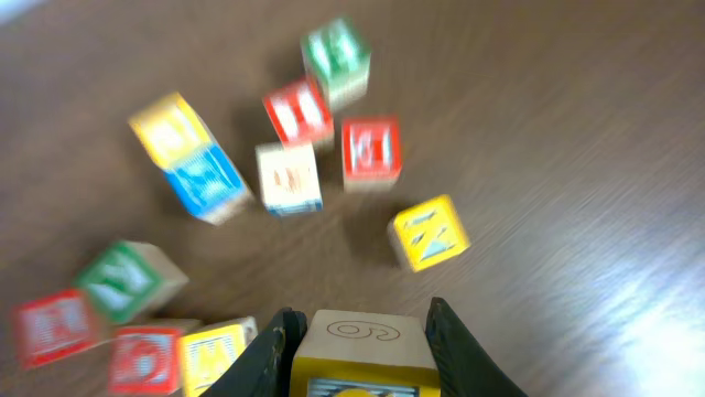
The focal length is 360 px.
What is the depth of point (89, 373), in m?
0.199
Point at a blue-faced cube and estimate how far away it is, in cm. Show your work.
Location: (290, 186)
Edges: (260, 181), (316, 174)
Apparent size = √((316 − 260)² + (181 − 174)²) = 56 px
True size ≈ 3.0 cm
Distance from the camera = focal length × true size / apparent size = 360 × 3.0 / 56 = 19.3 cm
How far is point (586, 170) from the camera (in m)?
0.233
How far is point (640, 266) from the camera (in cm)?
22.2
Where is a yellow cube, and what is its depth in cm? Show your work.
Location: (426, 233)
Edges: (415, 207), (439, 261)
Apparent size = √((439 − 415)² + (261 − 207)²) = 59 px
True size ≈ 3.1 cm
Distance from the camera = focal length × true size / apparent size = 360 × 3.1 / 59 = 18.9 cm
